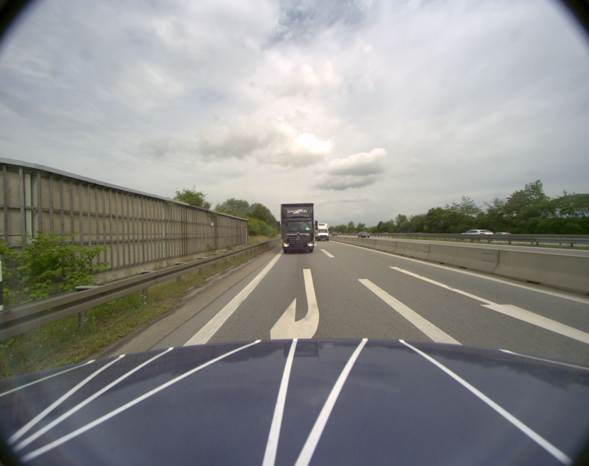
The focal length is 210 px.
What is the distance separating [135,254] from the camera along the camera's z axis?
6.93 meters

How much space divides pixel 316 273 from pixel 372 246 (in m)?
11.2

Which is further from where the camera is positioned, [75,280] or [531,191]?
[531,191]

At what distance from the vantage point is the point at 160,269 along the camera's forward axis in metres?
8.11

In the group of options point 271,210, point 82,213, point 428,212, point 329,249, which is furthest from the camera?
point 428,212

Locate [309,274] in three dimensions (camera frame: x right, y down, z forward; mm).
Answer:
(526, 1537, 8099)

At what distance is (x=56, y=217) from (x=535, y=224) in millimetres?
61851

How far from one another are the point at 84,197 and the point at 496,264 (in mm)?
12157

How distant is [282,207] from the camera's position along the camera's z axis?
16332mm

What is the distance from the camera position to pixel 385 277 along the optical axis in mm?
7309

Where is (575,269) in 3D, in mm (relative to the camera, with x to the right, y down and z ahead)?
(6445, 785, 4765)

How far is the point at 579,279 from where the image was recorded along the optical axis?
4703mm

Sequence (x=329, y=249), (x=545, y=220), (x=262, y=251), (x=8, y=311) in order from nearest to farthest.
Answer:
1. (x=8, y=311)
2. (x=262, y=251)
3. (x=329, y=249)
4. (x=545, y=220)

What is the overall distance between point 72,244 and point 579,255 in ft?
71.5

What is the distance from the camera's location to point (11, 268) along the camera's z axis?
3953mm

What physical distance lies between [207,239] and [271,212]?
5847 cm

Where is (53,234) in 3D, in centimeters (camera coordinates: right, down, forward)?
(-548, -1, 469)

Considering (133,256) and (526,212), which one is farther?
(526,212)

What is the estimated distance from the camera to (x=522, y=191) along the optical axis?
43.5m

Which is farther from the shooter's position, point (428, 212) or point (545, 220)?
point (428, 212)

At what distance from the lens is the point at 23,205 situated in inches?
165

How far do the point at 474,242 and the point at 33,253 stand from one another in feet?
97.7

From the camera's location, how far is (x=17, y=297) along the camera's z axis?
13.1ft
